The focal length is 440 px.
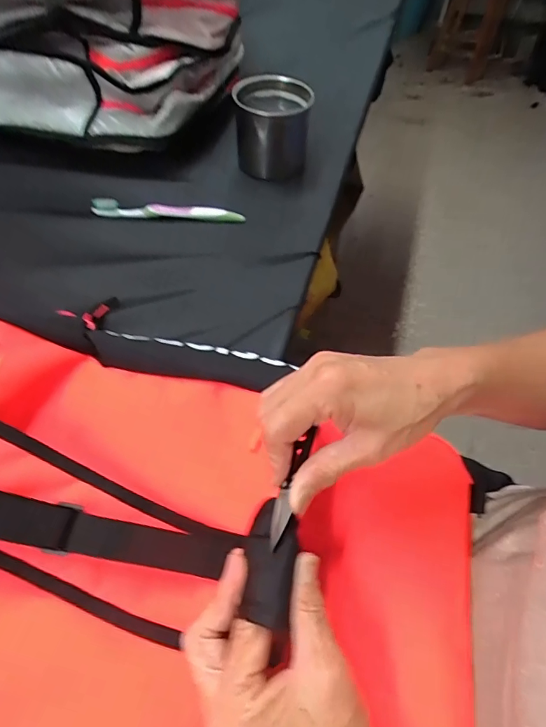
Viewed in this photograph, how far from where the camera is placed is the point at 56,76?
56.5cm

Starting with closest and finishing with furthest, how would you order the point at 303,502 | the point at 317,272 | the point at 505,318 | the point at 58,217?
1. the point at 303,502
2. the point at 58,217
3. the point at 317,272
4. the point at 505,318

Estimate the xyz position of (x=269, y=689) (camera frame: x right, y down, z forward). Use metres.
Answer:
(-0.002, 0.163, 0.220)

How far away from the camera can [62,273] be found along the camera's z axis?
51.6 cm

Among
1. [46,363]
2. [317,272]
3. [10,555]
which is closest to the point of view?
[10,555]

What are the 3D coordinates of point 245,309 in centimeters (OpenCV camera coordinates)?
(-3.3, -6.5, 53.1)

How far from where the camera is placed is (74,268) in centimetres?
51.9

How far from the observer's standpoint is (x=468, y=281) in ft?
5.312

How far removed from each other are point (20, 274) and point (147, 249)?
0.479ft

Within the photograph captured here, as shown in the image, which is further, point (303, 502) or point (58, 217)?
point (58, 217)

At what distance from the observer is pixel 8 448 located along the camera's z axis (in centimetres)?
30.6

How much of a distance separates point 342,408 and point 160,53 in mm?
575

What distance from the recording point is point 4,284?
19.48 inches

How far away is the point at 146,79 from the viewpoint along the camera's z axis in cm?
55.4

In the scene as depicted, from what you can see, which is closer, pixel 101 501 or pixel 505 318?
pixel 101 501

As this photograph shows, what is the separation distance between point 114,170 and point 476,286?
1.398 m

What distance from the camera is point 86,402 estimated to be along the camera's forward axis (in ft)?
1.194

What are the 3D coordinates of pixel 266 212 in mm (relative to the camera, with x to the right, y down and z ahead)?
(-9, -195, 566)

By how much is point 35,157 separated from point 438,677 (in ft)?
2.433

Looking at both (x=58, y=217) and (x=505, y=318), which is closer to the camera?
(x=58, y=217)

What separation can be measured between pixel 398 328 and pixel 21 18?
116.2 cm

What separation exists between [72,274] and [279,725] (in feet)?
1.561

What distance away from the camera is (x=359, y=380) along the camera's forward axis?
247 millimetres
